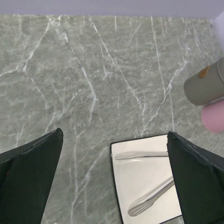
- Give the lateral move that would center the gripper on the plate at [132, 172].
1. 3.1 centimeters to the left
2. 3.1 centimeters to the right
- 2
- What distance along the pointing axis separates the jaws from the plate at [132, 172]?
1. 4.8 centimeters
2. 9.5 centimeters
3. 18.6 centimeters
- 2
